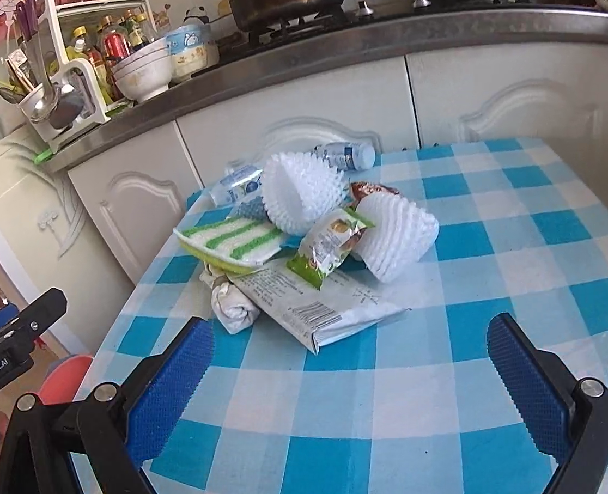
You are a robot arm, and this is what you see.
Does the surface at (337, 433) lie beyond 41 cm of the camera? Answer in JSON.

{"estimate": false}

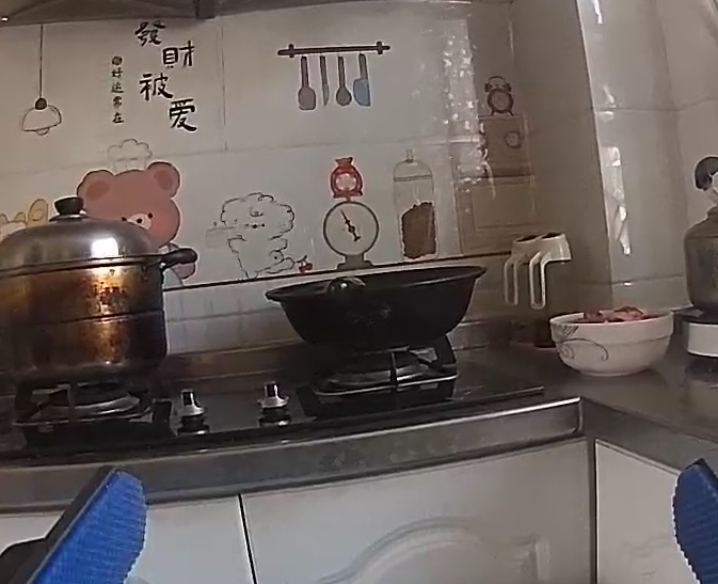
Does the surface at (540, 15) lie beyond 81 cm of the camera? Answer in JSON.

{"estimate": true}

